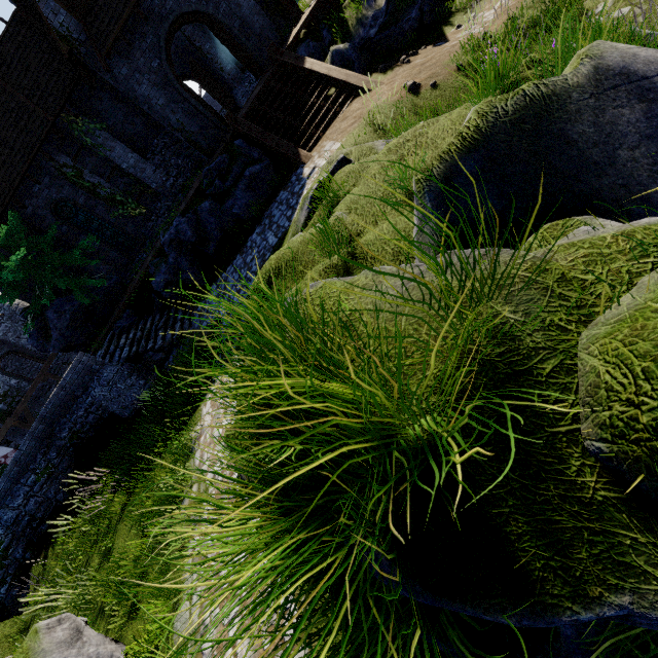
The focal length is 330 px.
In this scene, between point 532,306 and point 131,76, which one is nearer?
point 532,306

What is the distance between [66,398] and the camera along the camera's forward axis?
12.0 metres

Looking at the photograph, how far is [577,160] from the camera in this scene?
111 inches

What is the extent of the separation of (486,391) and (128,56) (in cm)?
1843

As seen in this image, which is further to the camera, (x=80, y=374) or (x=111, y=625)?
(x=80, y=374)

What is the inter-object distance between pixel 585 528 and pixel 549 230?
2.01 meters

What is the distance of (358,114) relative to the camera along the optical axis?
33.7ft

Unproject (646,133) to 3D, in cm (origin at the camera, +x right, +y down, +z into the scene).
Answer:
(260, -161, 270)

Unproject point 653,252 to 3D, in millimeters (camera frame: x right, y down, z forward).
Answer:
(1426, -337, 1446)

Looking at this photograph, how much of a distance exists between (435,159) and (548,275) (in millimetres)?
1916

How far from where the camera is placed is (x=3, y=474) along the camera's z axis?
11297 mm

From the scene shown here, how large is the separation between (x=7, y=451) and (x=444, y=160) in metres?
34.3

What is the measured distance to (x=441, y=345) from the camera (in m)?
1.72

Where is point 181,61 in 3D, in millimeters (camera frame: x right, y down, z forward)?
(-10090, -18316, 22500)

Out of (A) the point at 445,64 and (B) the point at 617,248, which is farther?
(A) the point at 445,64

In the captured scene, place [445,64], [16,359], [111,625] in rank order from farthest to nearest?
[16,359] > [445,64] > [111,625]

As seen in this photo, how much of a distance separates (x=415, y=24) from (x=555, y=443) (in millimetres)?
16263

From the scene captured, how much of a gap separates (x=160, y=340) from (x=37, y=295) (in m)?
8.48

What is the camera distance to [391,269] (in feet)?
7.80

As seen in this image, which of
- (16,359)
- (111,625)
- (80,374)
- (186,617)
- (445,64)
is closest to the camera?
(186,617)

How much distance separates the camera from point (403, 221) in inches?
175

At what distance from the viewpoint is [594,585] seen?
115cm

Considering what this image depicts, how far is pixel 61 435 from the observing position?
12.2 meters
